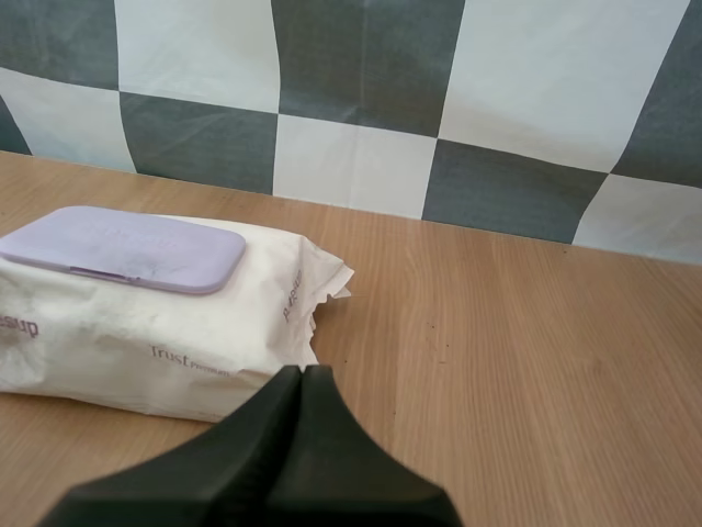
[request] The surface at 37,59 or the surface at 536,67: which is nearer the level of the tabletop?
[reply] surface at 37,59
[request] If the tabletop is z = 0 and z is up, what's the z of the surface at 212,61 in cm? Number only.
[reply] 11.9
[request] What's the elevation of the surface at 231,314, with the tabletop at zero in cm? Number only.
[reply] 6.8
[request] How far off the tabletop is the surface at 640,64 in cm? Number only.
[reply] 17.1
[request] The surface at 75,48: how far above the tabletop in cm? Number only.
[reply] 11.4
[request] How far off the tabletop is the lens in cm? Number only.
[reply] 21.5
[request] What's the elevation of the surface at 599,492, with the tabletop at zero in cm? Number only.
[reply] 0.0
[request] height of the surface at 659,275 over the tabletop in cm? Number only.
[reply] 0.0
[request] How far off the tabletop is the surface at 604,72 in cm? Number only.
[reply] 16.1
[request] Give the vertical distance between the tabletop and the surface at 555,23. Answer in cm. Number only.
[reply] 19.0
